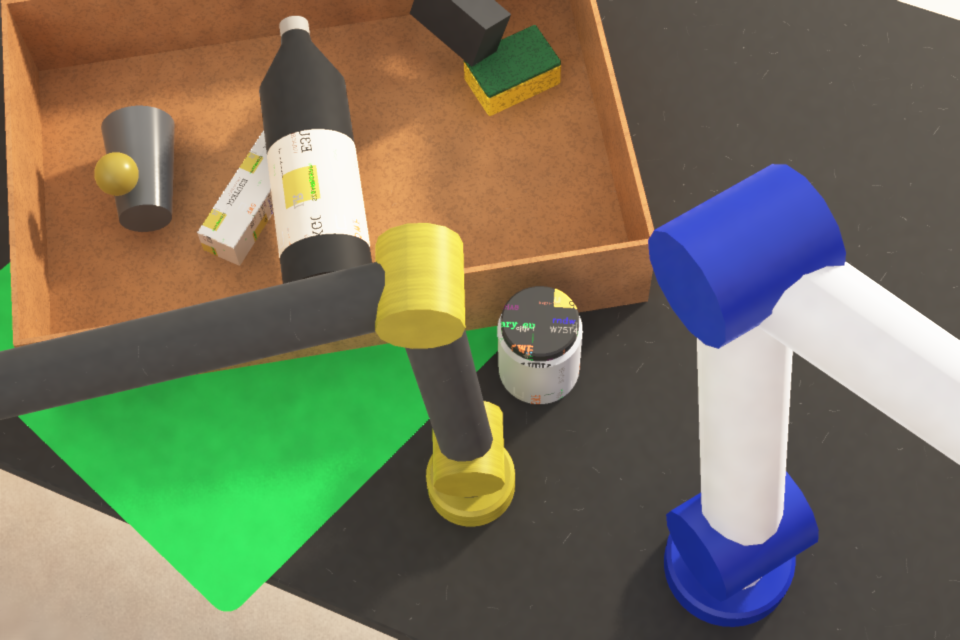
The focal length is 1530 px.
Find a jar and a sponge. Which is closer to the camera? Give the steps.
Jar: at (539, 345), depth ~ 139.8 cm
Sponge: at (514, 71), depth ~ 161.5 cm
Compare the depths: 139.8 < 161.5
Answer: jar
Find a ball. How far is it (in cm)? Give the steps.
Location: (116, 174)
Endpoints: (101, 158), (131, 189)
Size in pixels = sqrt((131 - 101)**2 + (189 - 158)**2) = 43 px
Actual size ~ 4.1 cm
Distance = focal length * actual size / size in pixels = 1530 * 4.1 / 43 = 145.9 cm
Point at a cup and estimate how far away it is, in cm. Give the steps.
Location: (151, 160)
Endpoints: (138, 106), (138, 231)
Size in pixels = 231 - 106 = 125 px
Actual size ~ 12.8 cm
Distance = focal length * actual size / size in pixels = 1530 * 12.8 / 125 = 156.7 cm
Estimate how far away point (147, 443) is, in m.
1.483
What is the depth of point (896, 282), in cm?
154.1
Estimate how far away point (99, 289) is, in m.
1.556
